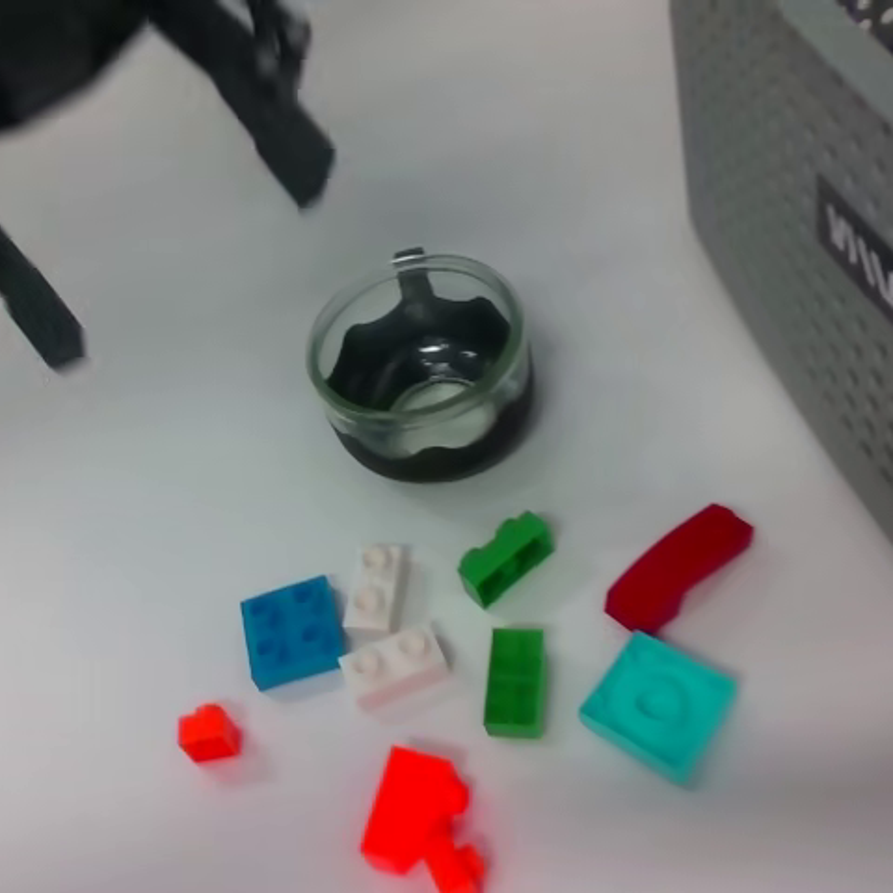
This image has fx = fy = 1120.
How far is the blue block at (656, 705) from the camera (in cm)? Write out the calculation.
Real size ≈ 3.2 cm
Edge pixels: (630, 752), (685, 655)
Size in the image = √((685 - 630)² + (752 - 655)²) = 112 px
Depth = focal length · real size / size in the image = 1120 · 3.2 / 112 = 32.0 cm
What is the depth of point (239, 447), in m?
0.44
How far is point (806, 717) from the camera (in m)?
0.31
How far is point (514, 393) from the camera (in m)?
0.38
